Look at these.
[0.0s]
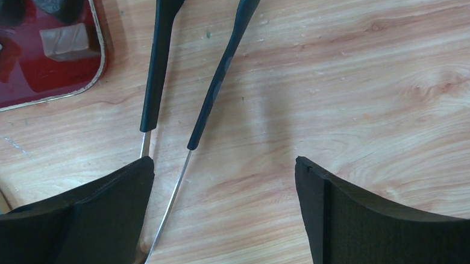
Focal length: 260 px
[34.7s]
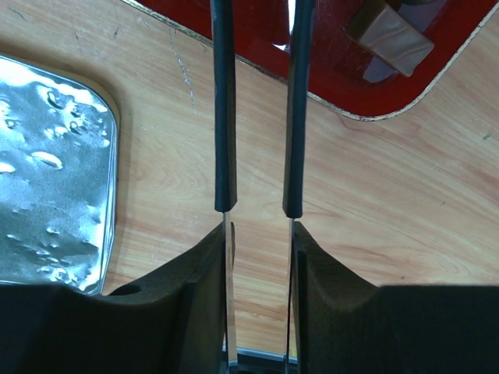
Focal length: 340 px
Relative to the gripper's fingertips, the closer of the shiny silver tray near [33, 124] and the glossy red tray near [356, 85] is the glossy red tray.
